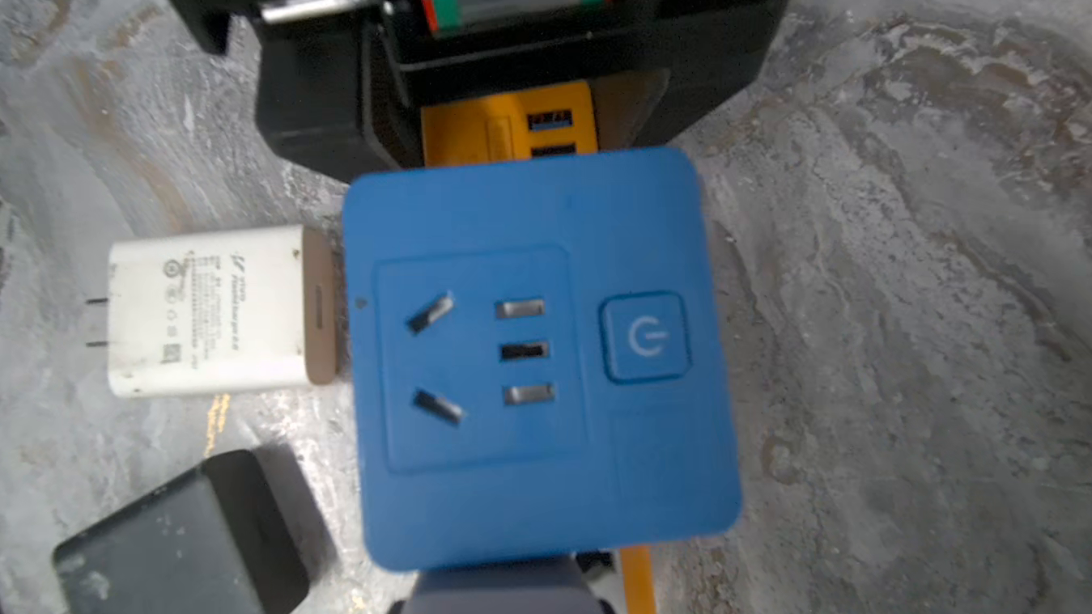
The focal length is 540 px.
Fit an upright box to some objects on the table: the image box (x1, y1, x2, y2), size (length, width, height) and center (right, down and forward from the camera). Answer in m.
1. white charger: [107, 226, 338, 397]; [0.061, 0.042, 0.027]; [-0.095, 0.003, 0.160] m

